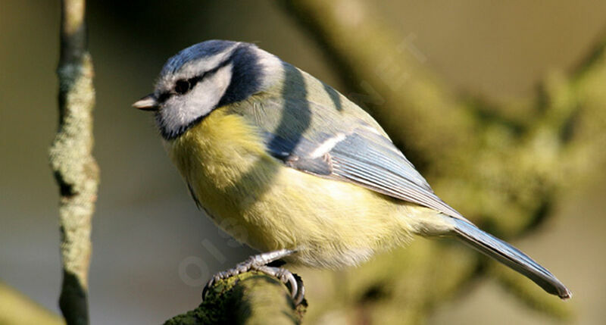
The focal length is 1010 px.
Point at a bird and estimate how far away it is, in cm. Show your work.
Pixel: (299, 167)
Edges: (157, 88), (569, 297)
Apparent span = sqrt((569 - 157)**2 + (297 - 88)**2) = 462 px
Real span ~ 10.5 cm
Depth = focal length * real span / apparent span = 1010 * 10.5 / 462 = 23.0 cm
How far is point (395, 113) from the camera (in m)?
0.27
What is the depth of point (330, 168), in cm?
22.8
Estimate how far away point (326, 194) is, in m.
0.22
